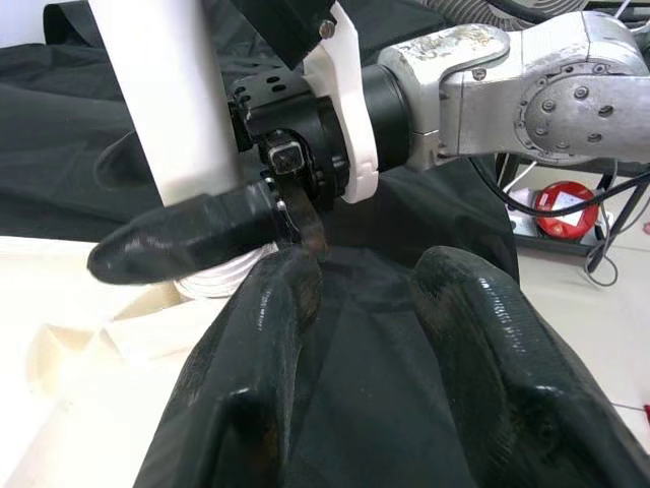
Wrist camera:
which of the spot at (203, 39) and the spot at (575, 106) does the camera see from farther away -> spot at (575, 106)
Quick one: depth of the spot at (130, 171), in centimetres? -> 19.5
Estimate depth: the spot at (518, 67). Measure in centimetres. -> 16.9
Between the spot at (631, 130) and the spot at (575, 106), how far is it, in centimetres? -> 2.6
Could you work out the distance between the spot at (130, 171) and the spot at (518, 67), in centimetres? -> 17.8
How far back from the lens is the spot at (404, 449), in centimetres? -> 22.3
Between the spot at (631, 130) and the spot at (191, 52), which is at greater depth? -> spot at (631, 130)
